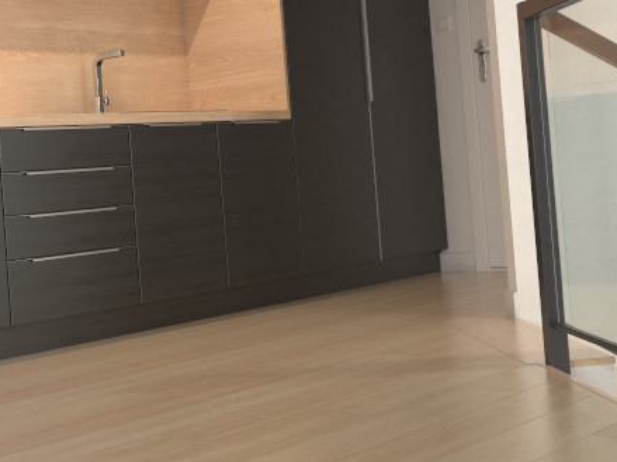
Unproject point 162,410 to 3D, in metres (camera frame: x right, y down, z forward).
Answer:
(-0.37, 0.46, 3.20)

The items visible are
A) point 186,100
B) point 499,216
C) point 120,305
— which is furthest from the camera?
point 499,216

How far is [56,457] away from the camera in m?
2.74

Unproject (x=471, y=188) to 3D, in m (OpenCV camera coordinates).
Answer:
(0.82, -0.22, 6.38)

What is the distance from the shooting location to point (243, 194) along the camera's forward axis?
5264 millimetres

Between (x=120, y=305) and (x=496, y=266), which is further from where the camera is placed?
(x=496, y=266)

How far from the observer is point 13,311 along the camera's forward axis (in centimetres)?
431

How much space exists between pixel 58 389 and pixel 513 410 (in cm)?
139

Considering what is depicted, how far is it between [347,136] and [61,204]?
178 cm

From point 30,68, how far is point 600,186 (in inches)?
113

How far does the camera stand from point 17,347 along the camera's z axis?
14.4ft

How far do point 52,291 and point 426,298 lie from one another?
166 centimetres

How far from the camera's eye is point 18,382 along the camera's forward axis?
380 centimetres

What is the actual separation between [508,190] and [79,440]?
209 cm

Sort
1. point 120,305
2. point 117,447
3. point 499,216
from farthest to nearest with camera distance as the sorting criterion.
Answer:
point 499,216 → point 120,305 → point 117,447

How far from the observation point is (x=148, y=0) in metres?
5.67

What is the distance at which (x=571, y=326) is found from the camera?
11.0ft

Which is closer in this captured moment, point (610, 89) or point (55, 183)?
point (610, 89)

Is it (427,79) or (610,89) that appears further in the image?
(427,79)

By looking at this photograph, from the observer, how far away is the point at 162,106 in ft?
18.8

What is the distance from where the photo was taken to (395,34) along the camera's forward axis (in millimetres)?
6185

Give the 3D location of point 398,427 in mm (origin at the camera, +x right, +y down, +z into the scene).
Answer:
(198, 434, 2821)

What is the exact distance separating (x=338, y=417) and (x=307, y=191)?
2.70m
